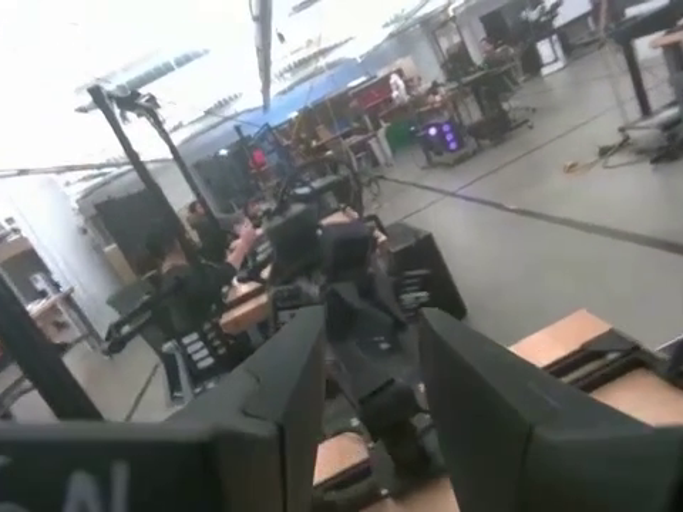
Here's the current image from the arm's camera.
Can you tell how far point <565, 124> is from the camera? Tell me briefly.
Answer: The picture puts point <565, 124> at a depth of 5.22 meters.
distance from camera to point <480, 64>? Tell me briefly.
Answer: The depth of point <480, 64> is 5.28 meters.
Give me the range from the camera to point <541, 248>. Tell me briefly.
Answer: The distance between the lens and point <541, 248> is 3.13 meters.
